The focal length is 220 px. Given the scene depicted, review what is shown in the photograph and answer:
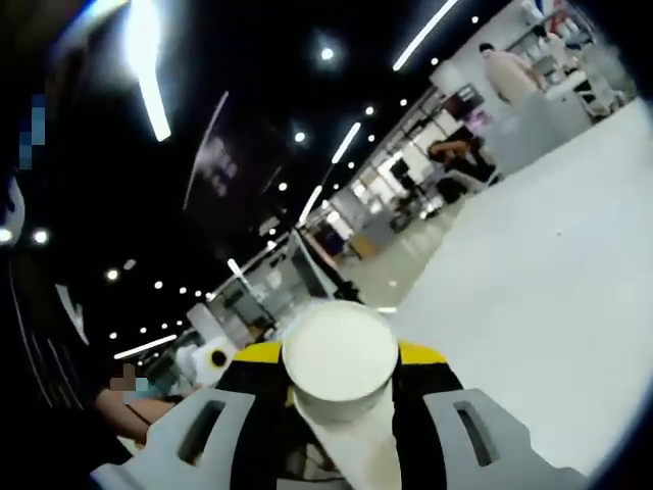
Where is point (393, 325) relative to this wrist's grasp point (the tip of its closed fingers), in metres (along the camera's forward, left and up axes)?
(0.464, -0.150, -0.169)

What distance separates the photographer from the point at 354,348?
0.289 ft

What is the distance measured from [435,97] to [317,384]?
628.7 cm

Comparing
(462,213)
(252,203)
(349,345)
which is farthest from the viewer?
(462,213)

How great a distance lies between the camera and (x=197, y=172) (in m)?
0.646

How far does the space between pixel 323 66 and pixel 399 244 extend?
13.186 ft

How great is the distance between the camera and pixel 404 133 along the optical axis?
5.407 meters

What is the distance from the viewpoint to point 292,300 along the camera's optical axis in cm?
581.4

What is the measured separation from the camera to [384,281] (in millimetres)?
3727

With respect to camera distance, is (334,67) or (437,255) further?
(334,67)

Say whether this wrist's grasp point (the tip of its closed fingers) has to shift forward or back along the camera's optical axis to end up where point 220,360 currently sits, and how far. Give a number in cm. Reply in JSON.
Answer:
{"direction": "forward", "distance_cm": 8.6}

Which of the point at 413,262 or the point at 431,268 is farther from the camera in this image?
the point at 413,262

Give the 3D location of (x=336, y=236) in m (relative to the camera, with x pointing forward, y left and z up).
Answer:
(5.952, 0.048, 0.332)

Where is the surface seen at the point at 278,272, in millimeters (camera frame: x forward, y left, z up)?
(5863, 1669, -659)

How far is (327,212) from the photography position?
589.7cm

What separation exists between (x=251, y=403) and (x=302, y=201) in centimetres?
600.0

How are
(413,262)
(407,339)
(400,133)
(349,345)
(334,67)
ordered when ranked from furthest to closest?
(400,133), (413,262), (334,67), (407,339), (349,345)

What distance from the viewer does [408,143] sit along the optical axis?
542.6 cm

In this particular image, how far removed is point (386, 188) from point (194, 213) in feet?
18.449

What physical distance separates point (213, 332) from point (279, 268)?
2.897 m

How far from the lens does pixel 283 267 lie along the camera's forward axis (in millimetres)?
5931

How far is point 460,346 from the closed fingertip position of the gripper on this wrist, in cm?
31.8

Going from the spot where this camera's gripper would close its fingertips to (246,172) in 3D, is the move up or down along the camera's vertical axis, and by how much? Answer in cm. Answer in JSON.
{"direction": "up", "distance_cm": 27.5}

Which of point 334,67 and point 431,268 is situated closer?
point 431,268

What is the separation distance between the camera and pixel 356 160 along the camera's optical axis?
19.062 feet

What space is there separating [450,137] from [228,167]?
18.604ft

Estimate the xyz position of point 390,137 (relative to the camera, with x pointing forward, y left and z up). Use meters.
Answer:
(5.571, -1.513, 3.219)
